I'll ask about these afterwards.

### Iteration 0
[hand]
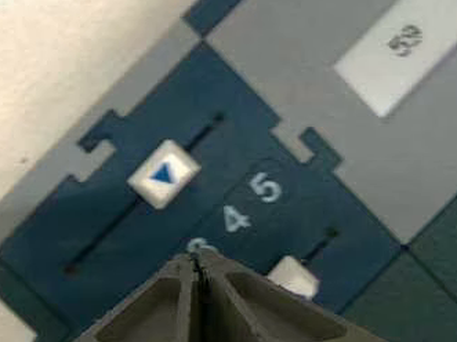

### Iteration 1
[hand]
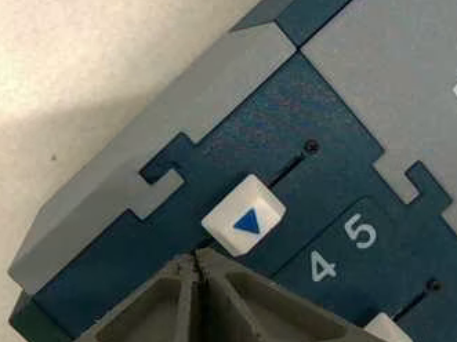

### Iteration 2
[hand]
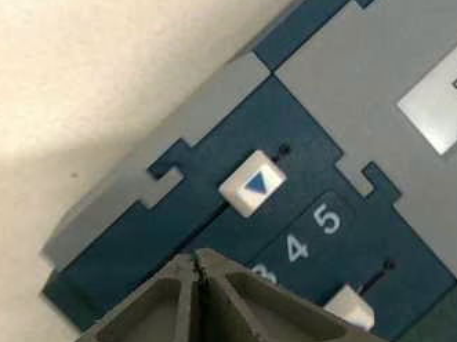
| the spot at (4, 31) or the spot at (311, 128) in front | The spot at (311, 128). |
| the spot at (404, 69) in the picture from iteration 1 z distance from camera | 16.8 centimetres. |
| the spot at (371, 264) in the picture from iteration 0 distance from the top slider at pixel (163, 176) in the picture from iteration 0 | 8.0 centimetres. |
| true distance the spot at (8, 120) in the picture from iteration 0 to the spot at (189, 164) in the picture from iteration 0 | 12.3 centimetres. |
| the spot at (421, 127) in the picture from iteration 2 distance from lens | 21.6 centimetres. |
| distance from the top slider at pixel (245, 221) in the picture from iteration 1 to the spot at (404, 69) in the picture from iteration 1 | 6.1 centimetres. |
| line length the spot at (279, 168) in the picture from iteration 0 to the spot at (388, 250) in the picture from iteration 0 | 4.8 centimetres. |
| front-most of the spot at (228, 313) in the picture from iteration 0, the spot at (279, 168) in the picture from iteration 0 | The spot at (228, 313) in the picture from iteration 0. |
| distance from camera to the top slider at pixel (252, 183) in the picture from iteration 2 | 19.9 centimetres. |
